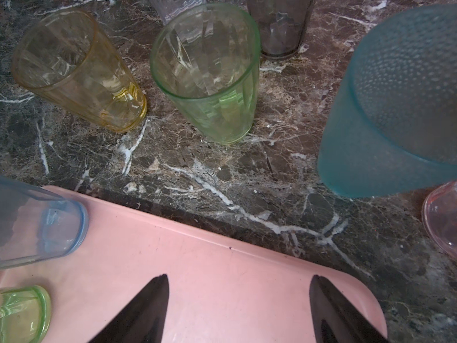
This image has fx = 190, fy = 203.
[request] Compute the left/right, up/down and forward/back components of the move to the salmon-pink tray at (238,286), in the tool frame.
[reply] Right by 0.003 m / down by 0.076 m / forward by 0.054 m
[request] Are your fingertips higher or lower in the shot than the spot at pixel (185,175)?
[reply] Lower
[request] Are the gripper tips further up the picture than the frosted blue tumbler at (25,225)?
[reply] No
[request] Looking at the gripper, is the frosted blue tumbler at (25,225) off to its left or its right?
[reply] Left
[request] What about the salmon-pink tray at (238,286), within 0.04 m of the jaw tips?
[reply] No
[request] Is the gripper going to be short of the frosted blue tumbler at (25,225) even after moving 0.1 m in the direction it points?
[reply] No
